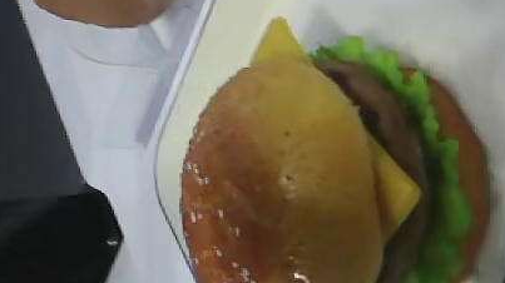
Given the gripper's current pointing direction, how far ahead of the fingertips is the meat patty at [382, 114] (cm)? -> That'd be 6.6 cm.
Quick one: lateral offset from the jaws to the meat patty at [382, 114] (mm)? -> That's 25 mm right.
